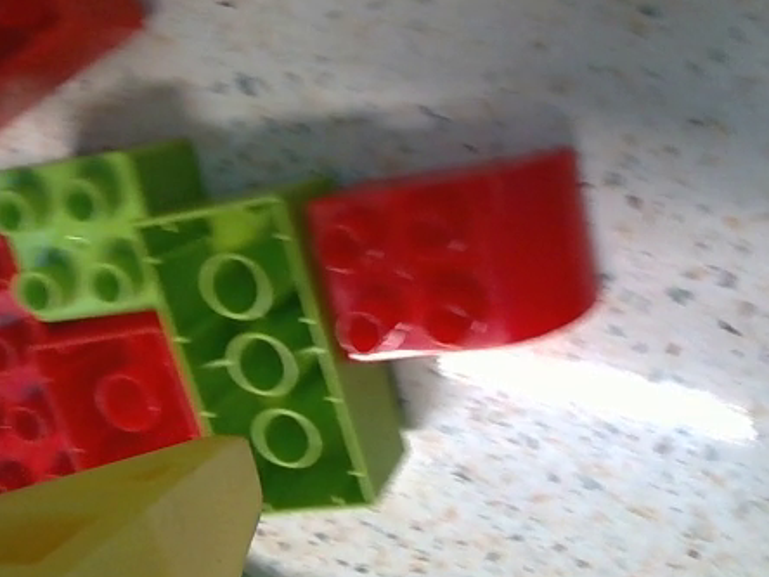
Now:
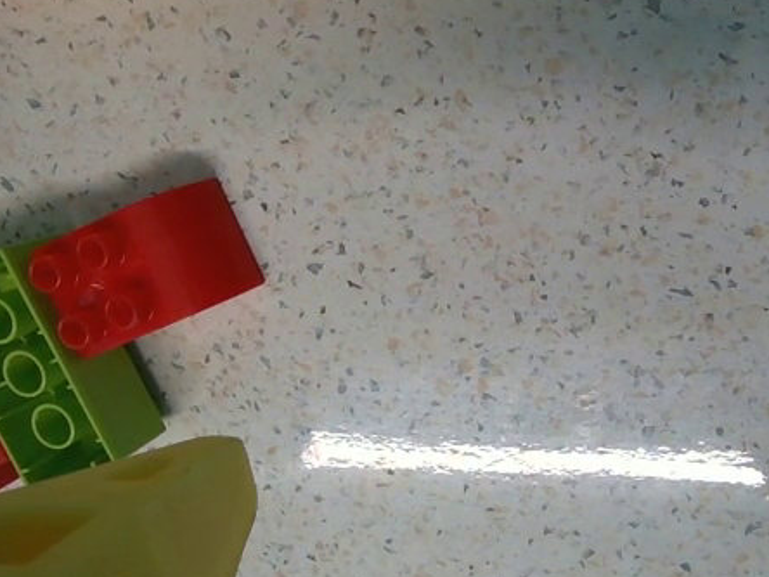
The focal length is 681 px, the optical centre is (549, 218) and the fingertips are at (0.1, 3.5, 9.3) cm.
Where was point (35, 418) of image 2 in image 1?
[263, 423]
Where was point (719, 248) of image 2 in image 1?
out of view
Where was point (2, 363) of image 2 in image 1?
[229, 343]
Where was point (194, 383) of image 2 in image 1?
[452, 399]
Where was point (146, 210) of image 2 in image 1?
[493, 185]
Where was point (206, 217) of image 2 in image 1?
[552, 202]
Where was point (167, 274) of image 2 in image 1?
[502, 279]
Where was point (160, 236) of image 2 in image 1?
[502, 224]
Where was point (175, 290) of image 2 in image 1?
[509, 302]
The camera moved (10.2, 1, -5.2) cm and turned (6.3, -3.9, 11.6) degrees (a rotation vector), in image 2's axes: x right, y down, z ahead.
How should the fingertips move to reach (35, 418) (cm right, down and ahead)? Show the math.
Match in image 1: (263, 423)
Lens distortion: small
With the camera's turn undone = (263, 423) rotated by (-6.3, 3.9, -11.6) degrees = (360, 552)
Disparity in x = 360 - 35 = 325 px
Pixels from centre = 360 - 549 = -189 px
Depth = (focal length * move right - pixels from centre * move ahead) / disparity = (681 * 10.2 - (-189) * (-5.2)) / 325 = (6946.2 - 982.8) / 325 = 5963.4 / 325 = 18.3 cm
Right of the camera: about -14.0 cm
Down from the camera: about 5.5 cm
From the fingertips = (right, down, depth) - fingertips = (-14.0, 5.5, 18.3) - (0.1, 3.5, 9.3) = (-14.1, 2.0, 9.0) cm
Is that point where the fingertips would close? no
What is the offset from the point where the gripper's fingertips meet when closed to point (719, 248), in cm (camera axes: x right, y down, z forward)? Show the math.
Match in image 1: out of view, so can't triangulate
Depth: about 16.3 cm
Right of the camera = (x - centre x) * depth / focal length = (719 - 549) * 16.3 / 681 = 4.1 cm
Down from the camera = (y - centre y) * depth / focal length = (248 - 218) * 16.3 / 681 = 0.7 cm
From the fingertips = (right, down, depth) - fingertips = (4.1, 0.7, 16.3) - (0.1, 3.5, 9.3) = (4.0, -2.8, 7.0) cm
Is that point where the fingertips would close? no
